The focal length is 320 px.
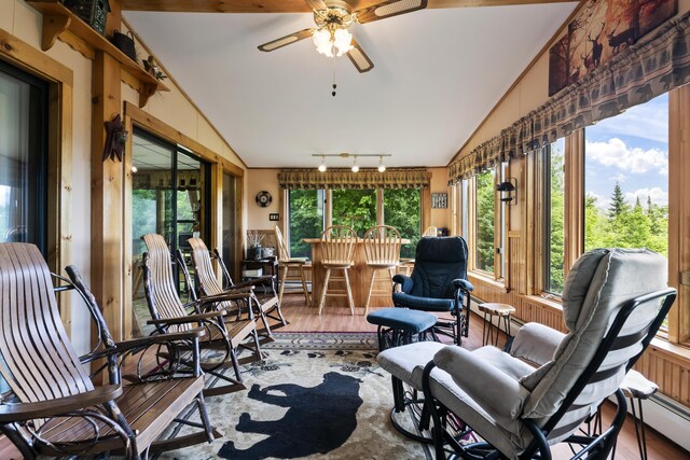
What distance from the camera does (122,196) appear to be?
259 cm

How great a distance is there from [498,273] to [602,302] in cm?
326

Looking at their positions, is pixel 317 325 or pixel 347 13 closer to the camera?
pixel 347 13

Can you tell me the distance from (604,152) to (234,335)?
2.99 m

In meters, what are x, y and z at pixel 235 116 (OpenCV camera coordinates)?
(-1.47, -1.52, 4.33)

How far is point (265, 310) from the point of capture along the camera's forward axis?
10.8 feet

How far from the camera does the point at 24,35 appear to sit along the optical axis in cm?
184

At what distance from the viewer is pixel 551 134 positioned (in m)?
2.67

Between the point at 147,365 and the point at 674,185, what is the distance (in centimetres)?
384

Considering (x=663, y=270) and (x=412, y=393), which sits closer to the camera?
(x=663, y=270)

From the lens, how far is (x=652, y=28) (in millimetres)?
1798

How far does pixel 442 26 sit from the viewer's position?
2814 mm

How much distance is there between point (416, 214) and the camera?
616 cm

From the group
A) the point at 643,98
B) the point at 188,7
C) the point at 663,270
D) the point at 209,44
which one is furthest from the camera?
the point at 209,44

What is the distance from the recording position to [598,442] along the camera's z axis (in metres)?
1.29

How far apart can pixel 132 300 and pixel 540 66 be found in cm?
420

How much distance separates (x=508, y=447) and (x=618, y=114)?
212 cm

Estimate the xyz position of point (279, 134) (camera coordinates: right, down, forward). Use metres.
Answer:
(-0.98, -1.44, 4.82)

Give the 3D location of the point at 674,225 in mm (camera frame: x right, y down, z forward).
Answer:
(1823, -24, 1781)

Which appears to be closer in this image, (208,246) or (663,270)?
(663,270)

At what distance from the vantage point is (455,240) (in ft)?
11.2

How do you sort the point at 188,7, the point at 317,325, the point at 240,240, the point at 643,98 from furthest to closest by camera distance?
the point at 240,240
the point at 317,325
the point at 188,7
the point at 643,98

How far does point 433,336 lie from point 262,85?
329cm
